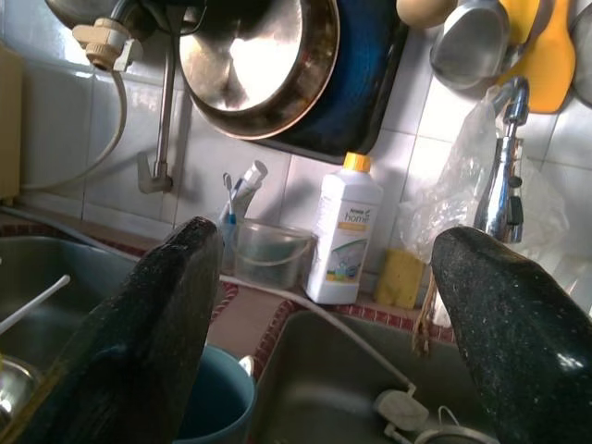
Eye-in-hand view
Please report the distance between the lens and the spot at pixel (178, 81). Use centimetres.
The distance from the camera to the spot at pixel (178, 81) is 62.7 centimetres.
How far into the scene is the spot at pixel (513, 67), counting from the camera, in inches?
The range from the camera to the spot at pixel (513, 67) is 20.5 inches.
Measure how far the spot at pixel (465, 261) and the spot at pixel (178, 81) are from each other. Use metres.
The Euclidean distance from the spot at pixel (465, 261) to the spot at pixel (178, 81) measures 0.637 metres.
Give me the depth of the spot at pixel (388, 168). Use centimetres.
The range from the camera to the spot at pixel (388, 168) is 60.1 centimetres.
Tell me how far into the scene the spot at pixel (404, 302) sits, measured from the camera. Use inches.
The spot at pixel (404, 302) appears at a camera distance of 23.5 inches.
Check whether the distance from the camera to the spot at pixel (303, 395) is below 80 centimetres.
Yes.
